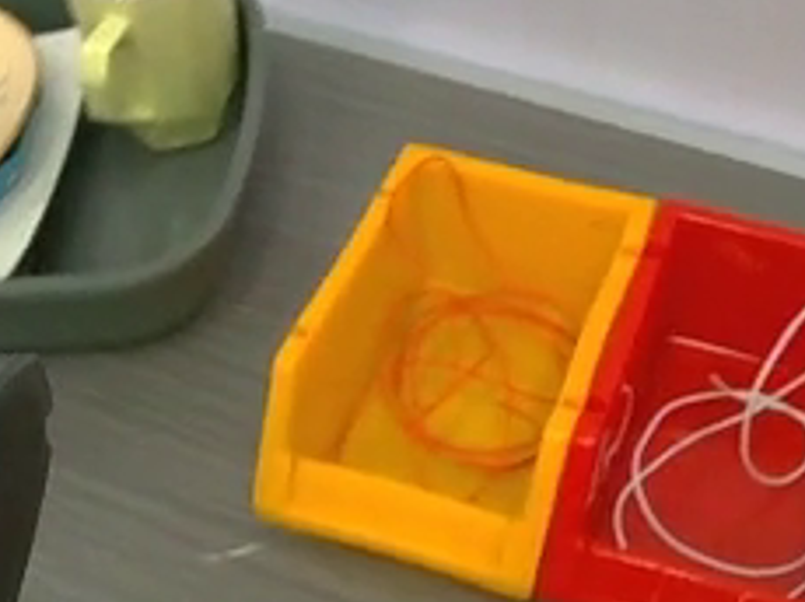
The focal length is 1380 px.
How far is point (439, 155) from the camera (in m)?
0.628
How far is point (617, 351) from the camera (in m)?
0.545
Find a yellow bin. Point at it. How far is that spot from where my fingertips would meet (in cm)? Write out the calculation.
Where the fingertips would meet: at (431, 412), depth ≈ 14.9 cm
Yellow bin: at (432, 372), depth ≈ 63.5 cm
Ahead = object depth − fingertip depth = 63.5 − 14.9 = 48.6 cm
Right of the fingertips ≈ -0.9 cm
Down from the fingertips ≈ 4.0 cm
Straight-line distance = √(ahead² + right² + down²) = √(48.6² + (-0.9)² + 4.0²) = 48.8 cm
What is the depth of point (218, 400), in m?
0.632
